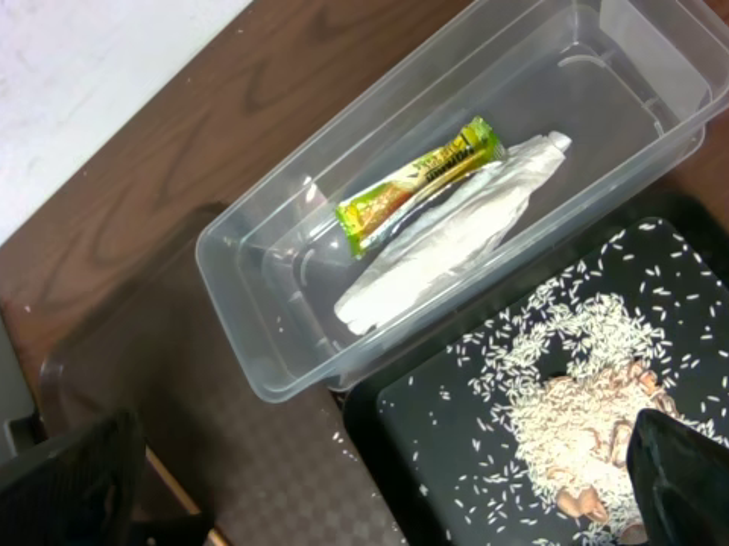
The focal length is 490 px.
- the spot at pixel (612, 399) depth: 0.313m
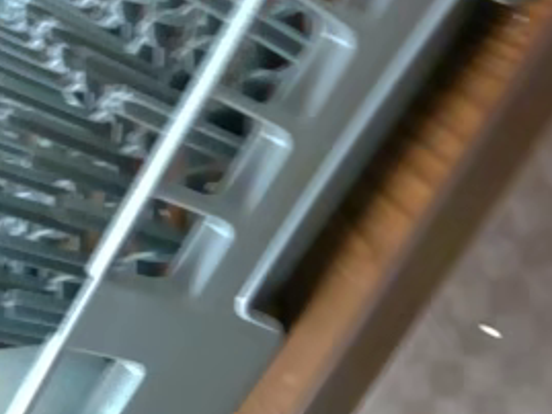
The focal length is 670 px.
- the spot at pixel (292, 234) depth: 0.267m
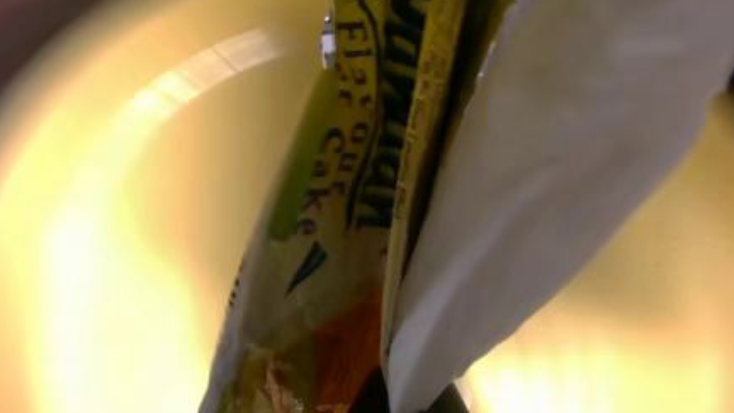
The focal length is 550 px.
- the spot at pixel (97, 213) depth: 0.135m
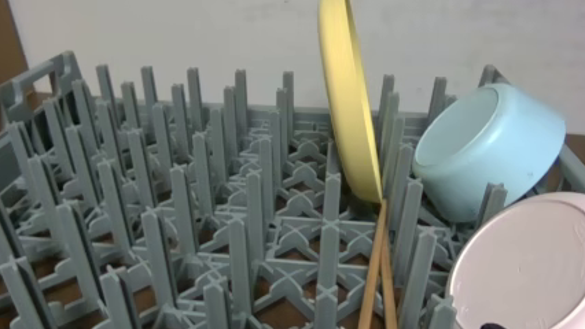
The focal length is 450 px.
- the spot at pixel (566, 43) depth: 0.529m
